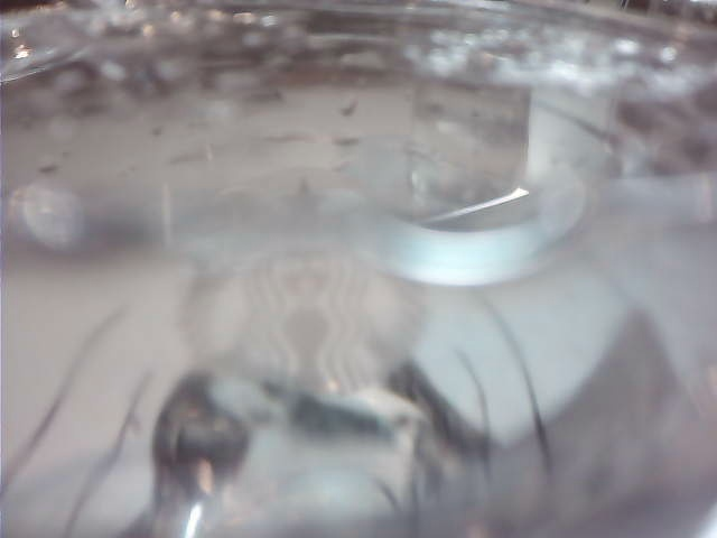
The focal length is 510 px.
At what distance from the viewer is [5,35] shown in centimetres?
34.2
